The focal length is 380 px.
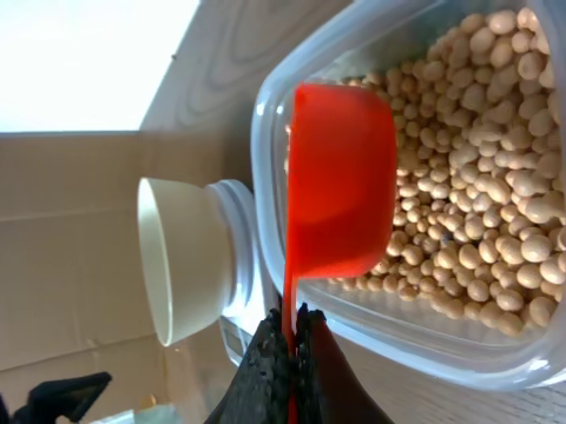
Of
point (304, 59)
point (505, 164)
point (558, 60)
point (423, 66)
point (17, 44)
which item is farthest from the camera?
point (17, 44)

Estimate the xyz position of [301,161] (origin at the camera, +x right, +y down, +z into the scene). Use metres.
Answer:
(0.005, -0.013, 0.098)

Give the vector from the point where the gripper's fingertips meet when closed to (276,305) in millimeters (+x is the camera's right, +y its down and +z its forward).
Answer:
(-6, 55, 269)

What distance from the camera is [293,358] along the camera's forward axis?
0.258 ft

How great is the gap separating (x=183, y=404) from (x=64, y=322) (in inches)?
15.86

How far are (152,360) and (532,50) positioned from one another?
1.225 metres

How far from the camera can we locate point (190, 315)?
0.331 m

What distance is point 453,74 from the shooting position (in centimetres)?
12.1

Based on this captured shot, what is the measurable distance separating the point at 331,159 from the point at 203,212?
26.3cm

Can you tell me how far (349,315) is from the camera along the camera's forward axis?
15.7 cm

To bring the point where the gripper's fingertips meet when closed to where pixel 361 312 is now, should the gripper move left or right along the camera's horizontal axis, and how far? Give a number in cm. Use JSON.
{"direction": "right", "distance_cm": 3.2}

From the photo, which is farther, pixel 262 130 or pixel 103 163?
pixel 103 163

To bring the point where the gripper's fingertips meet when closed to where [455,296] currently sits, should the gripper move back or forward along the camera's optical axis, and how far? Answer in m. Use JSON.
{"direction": "forward", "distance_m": 0.031}

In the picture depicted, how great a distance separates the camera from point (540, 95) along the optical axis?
3.94 inches

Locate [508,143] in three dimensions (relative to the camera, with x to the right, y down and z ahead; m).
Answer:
(0.063, -0.019, 0.106)

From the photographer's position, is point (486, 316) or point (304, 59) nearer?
point (486, 316)

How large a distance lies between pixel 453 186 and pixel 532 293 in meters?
0.040

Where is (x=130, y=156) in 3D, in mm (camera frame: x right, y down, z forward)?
(-445, -163, 1111)

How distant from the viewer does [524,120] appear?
4.14 inches

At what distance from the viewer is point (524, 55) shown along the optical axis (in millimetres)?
97

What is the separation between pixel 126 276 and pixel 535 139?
1.142 metres

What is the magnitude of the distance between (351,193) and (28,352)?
1.181 m

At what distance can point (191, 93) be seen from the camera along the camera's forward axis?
56.0cm

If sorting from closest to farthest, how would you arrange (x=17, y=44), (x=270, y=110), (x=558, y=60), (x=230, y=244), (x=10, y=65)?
(x=558, y=60) < (x=270, y=110) < (x=230, y=244) < (x=17, y=44) < (x=10, y=65)

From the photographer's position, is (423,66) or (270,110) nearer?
(423,66)

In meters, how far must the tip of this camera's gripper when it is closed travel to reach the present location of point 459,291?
0.066

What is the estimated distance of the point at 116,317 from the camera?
1.085 metres
